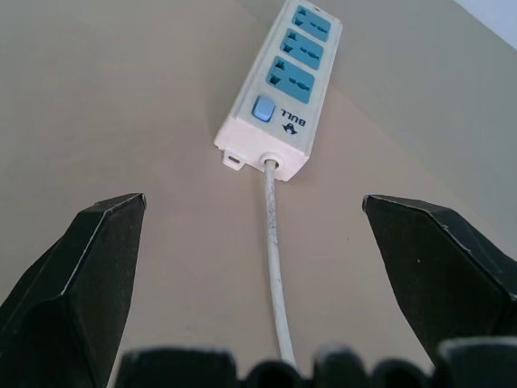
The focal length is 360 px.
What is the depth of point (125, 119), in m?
0.238
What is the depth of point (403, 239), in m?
0.083
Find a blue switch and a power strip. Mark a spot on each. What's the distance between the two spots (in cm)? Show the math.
Blue switch: at (264, 106), depth ~ 23.0 cm
Power strip: at (271, 124), depth ~ 22.8 cm
Gap across the image ~ 1.2 cm
Depth gap = 23.0 - 22.8 = 0.2 cm
Straight-line distance = sqrt(gap across the image**2 + depth gap**2) = sqrt(1.2**2 + 0.2**2) = 1.2 cm
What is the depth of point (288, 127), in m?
0.233
